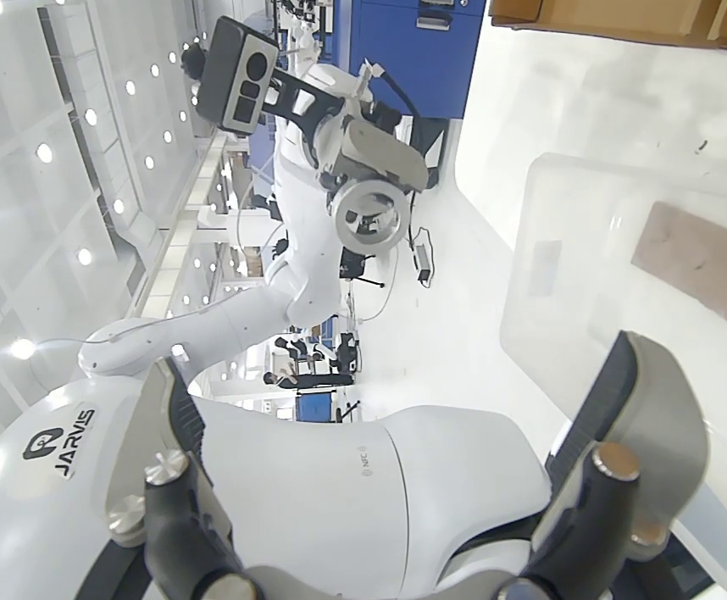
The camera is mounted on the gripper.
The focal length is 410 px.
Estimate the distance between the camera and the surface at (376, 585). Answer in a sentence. The estimated depth of the surface at (376, 585) from the camera is 401mm.
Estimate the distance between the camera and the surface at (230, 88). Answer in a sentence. The estimated depth of the surface at (230, 88) from the camera is 283mm.
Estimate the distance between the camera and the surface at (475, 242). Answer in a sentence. The estimated depth of the surface at (475, 242) from the camera is 2049mm.
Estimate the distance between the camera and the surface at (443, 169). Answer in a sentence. The estimated depth of the surface at (443, 169) from the camera is 2374mm.
